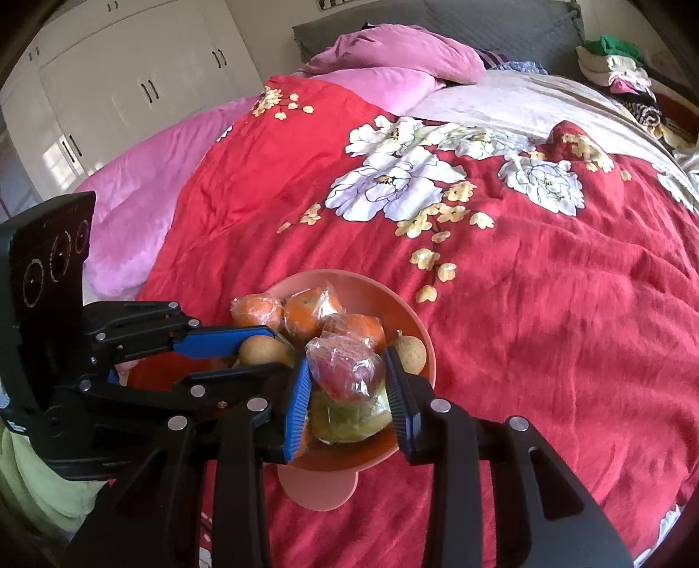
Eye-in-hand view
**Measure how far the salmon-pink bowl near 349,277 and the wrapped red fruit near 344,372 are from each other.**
102 mm.

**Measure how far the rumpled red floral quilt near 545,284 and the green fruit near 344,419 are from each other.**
157 mm.

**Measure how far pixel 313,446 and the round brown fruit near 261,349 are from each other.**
65 mm.

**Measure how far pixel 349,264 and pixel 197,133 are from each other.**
383 mm.

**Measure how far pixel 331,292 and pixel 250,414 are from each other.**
124 mm.

